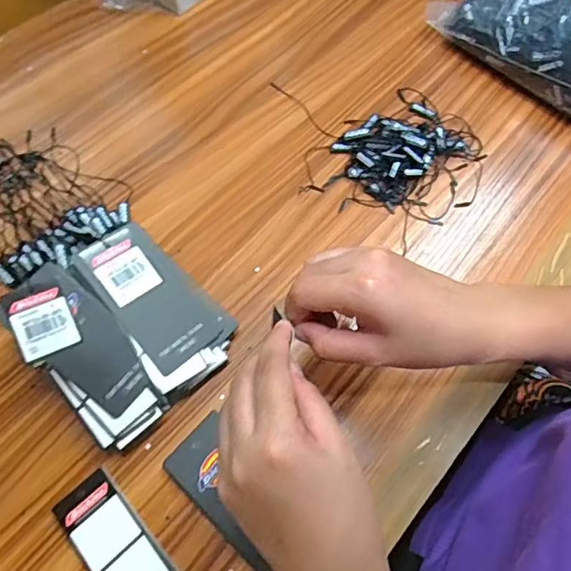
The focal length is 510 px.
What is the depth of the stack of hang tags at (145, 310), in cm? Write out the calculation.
Edges: (110, 235), (210, 375)
Actual span ≈ 12.9 cm
Span in pixels = sqrt((210 - 110)^2 + (375 - 235)^2) = 172 px
Depth = focal length * actual span / span in pixels = 510 * 12.9 / 172 = 38.2 cm
